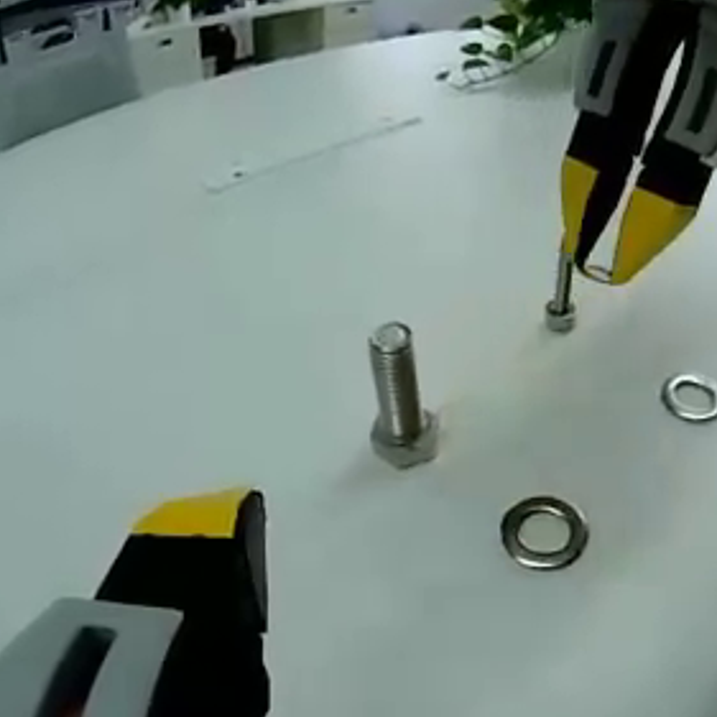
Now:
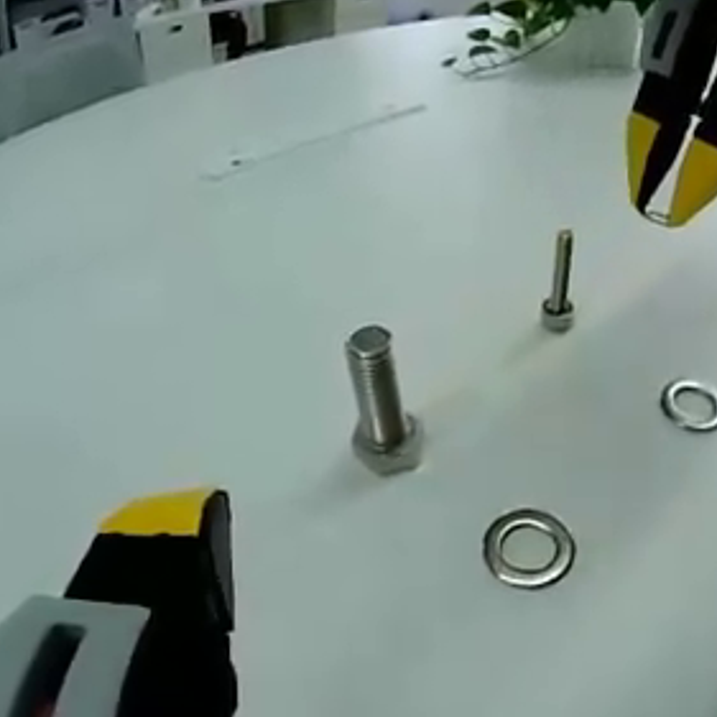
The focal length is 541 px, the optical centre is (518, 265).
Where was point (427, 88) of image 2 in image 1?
[421, 101]
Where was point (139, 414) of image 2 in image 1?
[153, 417]
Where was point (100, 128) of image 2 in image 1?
[97, 140]
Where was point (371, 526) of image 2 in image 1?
[391, 519]
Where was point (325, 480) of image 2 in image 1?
[345, 475]
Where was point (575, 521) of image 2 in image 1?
[587, 509]
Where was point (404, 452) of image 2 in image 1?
[421, 446]
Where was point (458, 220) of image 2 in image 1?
[458, 229]
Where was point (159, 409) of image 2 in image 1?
[174, 412]
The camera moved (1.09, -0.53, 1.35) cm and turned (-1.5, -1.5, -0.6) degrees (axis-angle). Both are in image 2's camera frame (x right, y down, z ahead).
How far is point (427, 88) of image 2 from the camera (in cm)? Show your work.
Same point in image 1: (421, 101)
Lens distortion: too large to triangulate
Depth: about 74.1 cm
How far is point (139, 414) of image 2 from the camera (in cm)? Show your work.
Same point in image 1: (153, 417)
Lens distortion: too large to triangulate
Depth: about 22.7 cm
